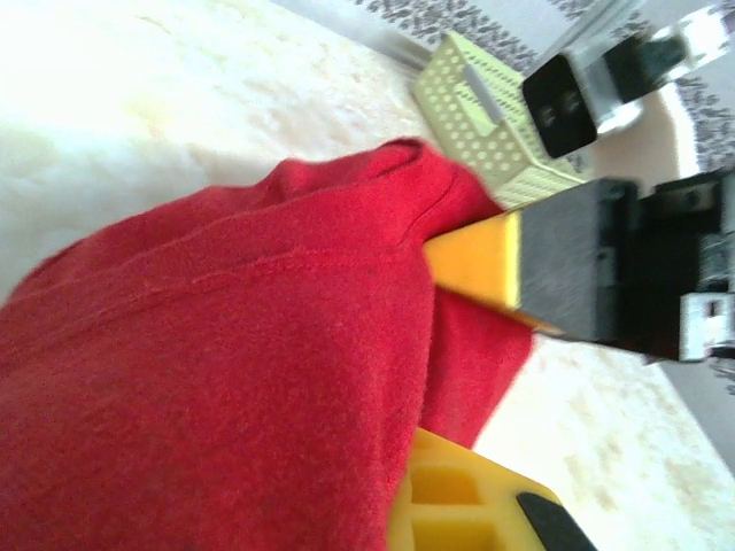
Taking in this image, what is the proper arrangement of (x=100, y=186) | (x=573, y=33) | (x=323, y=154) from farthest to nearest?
1. (x=573, y=33)
2. (x=323, y=154)
3. (x=100, y=186)

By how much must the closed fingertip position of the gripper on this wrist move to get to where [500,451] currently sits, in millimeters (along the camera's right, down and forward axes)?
(96, 84, 215)

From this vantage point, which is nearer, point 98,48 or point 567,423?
point 98,48

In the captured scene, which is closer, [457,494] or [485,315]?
[457,494]

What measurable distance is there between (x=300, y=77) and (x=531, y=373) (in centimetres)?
33.9

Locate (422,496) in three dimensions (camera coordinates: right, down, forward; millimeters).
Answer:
(10, 35, 72)

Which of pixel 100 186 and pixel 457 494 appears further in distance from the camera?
pixel 100 186

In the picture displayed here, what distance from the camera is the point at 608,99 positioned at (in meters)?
0.18

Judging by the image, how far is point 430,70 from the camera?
0.54m

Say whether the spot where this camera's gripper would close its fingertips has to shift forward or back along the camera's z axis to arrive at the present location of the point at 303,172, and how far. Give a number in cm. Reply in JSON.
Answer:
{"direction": "forward", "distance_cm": 4.6}

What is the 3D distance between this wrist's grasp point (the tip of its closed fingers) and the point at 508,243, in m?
0.10

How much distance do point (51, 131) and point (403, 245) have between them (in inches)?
8.12

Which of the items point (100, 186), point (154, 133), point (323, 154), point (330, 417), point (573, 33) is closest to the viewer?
point (330, 417)

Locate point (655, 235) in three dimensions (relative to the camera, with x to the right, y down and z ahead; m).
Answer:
(0.113, -0.017, 0.172)

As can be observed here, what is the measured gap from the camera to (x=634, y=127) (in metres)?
0.19

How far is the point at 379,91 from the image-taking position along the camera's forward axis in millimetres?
516

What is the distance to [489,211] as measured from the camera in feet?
0.61

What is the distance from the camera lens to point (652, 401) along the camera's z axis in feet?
1.73

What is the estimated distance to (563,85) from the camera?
0.640 ft

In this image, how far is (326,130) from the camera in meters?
0.40

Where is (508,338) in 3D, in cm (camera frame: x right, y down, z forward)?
(5.9, 2.3, 17.9)

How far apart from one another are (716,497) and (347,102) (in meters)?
0.58

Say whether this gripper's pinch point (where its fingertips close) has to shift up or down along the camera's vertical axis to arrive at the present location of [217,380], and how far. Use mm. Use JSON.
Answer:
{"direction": "up", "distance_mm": 20}

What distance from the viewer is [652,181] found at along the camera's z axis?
0.611ft

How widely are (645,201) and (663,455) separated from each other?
41.9 centimetres

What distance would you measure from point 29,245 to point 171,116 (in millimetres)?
132

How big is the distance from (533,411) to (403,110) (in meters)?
0.36
